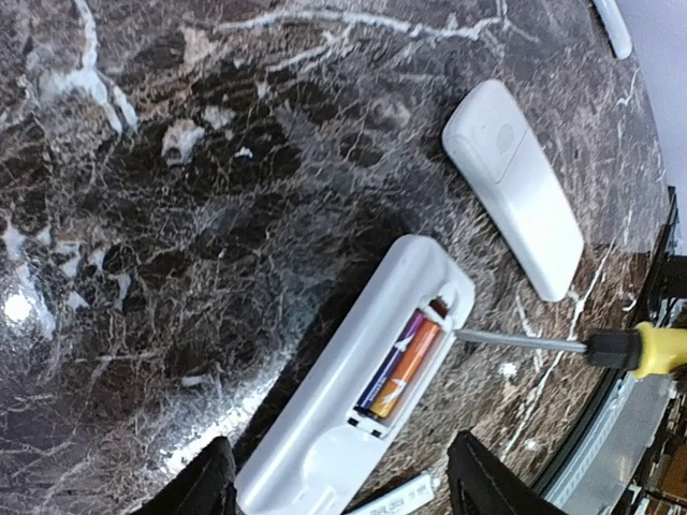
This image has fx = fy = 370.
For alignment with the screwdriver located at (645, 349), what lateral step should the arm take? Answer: Close to 0.097 m right.
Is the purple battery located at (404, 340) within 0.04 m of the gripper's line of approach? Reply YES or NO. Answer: YES
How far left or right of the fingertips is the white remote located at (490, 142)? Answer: My estimate is 0.070 m right.
